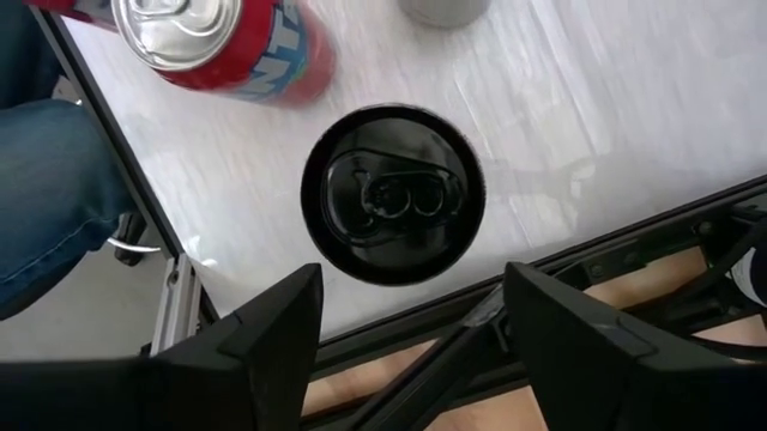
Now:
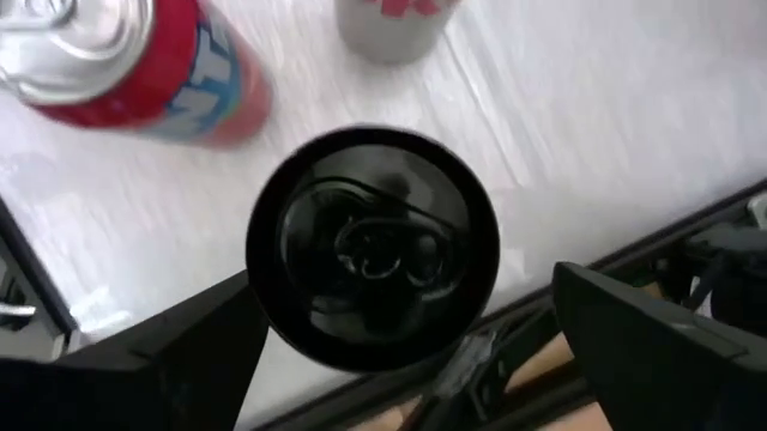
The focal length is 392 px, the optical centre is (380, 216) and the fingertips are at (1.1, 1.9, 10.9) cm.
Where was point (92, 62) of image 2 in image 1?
[200, 38]
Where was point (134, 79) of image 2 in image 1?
[228, 51]
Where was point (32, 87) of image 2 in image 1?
[161, 58]
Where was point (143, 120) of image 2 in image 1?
[233, 83]
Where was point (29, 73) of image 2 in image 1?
[159, 48]
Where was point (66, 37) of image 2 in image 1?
[183, 20]
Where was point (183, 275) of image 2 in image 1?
[262, 219]
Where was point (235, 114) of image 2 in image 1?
[302, 77]
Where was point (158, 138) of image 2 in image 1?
[243, 97]
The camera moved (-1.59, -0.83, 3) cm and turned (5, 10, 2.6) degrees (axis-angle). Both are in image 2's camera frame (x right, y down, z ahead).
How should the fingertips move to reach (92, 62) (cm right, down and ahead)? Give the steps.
In image 1: (200, 38)
Lens distortion: small
Corrected for the turn = (200, 38) rotated by (-5, -10, -2.6) degrees = (110, 72)
Shift in x = 110 - 92 = 18 px
Pixels from centre = 110 - 380 = -270 px
Depth = (focal length * move right - pixels from centre * move ahead) / shift = (392 * (-1.59) - (-270) * 3) / 18 = (-623.28 - (-810)) / 18 = 186.72 / 18 = 10.4 cm
Right of the camera = (x - centre x) * depth / focal length = (92 - 380) * 10.4 / 392 = -7.6 cm
Down from the camera = (y - centre y) * depth / focal length = (62 - 216) * 10.4 / 392 = -4.1 cm
From the fingertips = (right, down, depth) - fingertips = (-7.6, -4.1, 10.4) - (1.1, 1.9, 10.9) = (-8.7, -6.0, -0.5) cm
If I closed now, would that point be between the fingertips? no
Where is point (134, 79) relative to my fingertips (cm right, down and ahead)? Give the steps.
In image 1: (228, 51)
Lens distortion: small
Corrected for the turn = (228, 51) rotated by (-5, -10, -2.6) degrees = (142, 86)
Shift in x = 142 - 134 = 8 px, too small to triangulate
Estimated depth ≈ 11.2 cm
Right of the camera = (x - centre x) * depth / focal length = (134 - 380) * 11.2 / 392 = -7.0 cm
Down from the camera = (y - centre y) * depth / focal length = (79 - 216) * 11.2 / 392 = -3.9 cm
From the fingertips = (right, down, depth) - fingertips = (-7.0, -3.9, 11.2) - (1.1, 1.9, 10.9) = (-8.1, -5.8, 0.3) cm
If I closed now, would that point be between the fingertips? no
